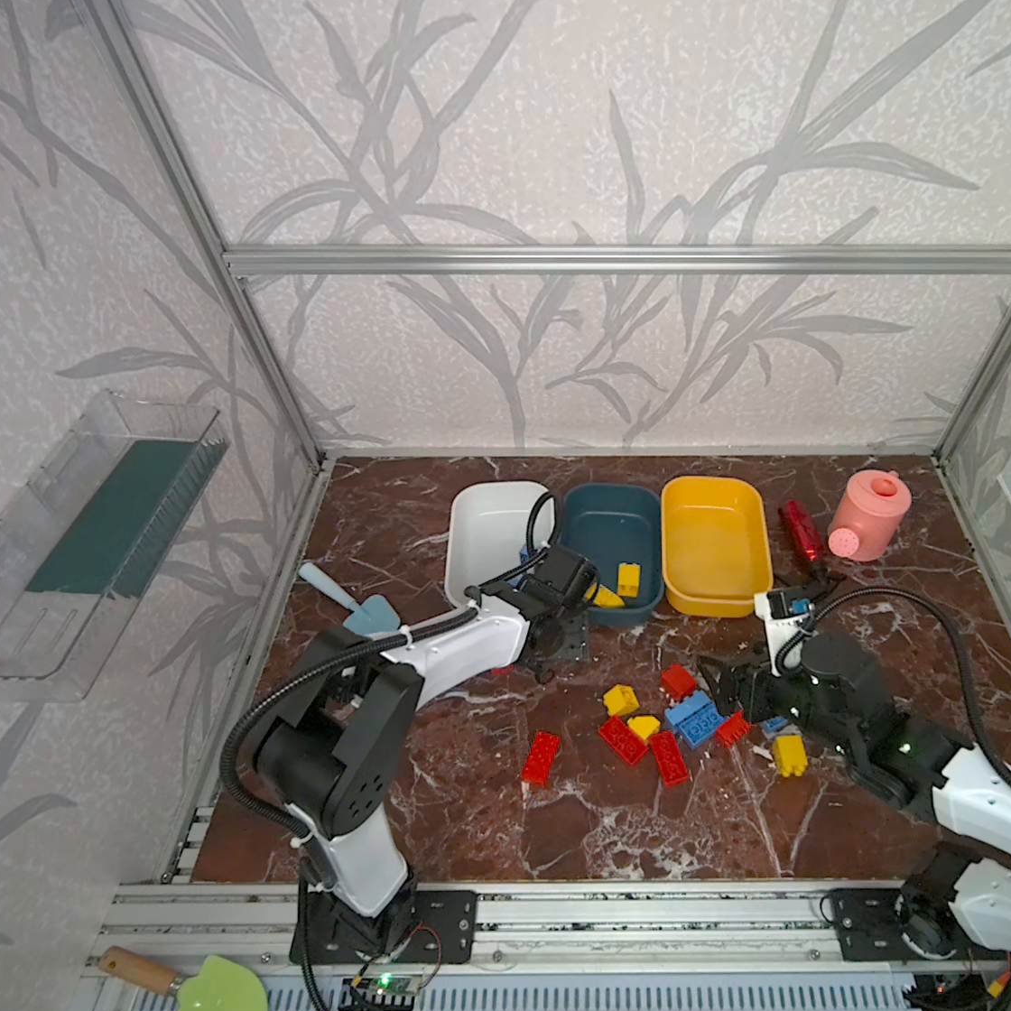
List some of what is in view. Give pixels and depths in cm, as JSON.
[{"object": "yellow lego brick", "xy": [790, 752], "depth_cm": 84.5}, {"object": "long red lego brick", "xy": [543, 755], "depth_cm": 86.1}, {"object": "green toy spade wooden handle", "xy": [221, 1005], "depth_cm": 70.5}, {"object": "aluminium base rail", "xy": [541, 955], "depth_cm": 74.0}, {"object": "red lego brick upright", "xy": [671, 765], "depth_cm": 85.2}, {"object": "yellow plastic bin", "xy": [716, 543], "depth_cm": 108.7}]
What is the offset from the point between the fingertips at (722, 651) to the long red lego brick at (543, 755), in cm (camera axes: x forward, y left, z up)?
4.7, 22.3, -14.6
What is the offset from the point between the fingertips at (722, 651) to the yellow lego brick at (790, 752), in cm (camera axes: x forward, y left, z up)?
3.1, -9.2, -13.5
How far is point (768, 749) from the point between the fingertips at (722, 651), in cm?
17.5
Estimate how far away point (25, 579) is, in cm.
65.6
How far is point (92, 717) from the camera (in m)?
0.749
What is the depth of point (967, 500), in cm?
121.4
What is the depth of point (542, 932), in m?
0.758
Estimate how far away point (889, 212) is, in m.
0.938
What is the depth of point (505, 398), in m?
1.184
